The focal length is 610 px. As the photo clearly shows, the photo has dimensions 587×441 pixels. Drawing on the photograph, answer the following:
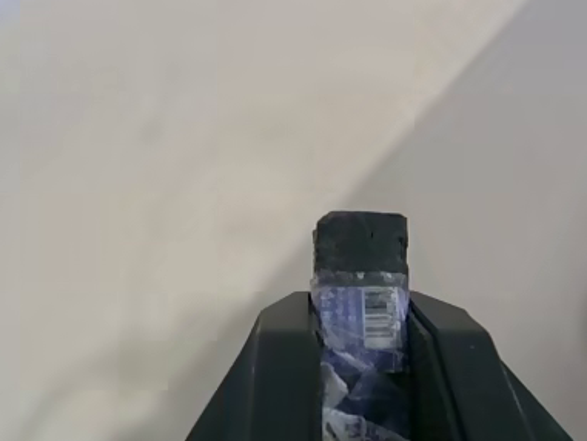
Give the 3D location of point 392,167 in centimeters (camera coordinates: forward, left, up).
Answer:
(31.9, -5.2, 2.7)

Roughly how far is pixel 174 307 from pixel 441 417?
23.0 centimetres

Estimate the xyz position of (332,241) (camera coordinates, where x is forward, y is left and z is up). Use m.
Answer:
(0.093, -0.006, -0.003)

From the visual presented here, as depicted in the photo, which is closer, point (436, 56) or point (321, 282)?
point (321, 282)

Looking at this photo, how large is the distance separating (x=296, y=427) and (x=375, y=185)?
25.7 cm

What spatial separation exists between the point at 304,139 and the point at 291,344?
0.283 m

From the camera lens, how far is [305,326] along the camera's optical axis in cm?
7.9

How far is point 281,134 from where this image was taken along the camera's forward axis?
14.05 inches

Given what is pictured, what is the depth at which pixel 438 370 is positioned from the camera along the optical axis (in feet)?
0.232

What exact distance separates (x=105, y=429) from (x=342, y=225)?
19.4cm

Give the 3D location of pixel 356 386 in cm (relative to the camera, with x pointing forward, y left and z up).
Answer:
(8.0, -0.9, -2.2)

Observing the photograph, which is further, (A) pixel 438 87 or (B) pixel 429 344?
(A) pixel 438 87

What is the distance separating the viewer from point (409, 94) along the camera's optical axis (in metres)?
0.352

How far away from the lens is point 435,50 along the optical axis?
371 mm

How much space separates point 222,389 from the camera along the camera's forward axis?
0.070 m

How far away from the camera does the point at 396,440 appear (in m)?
0.078

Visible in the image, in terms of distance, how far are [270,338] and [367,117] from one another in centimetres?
28.8

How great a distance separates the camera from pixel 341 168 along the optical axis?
0.328 m

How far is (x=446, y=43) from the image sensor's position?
372 millimetres

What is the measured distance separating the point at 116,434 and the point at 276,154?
172mm
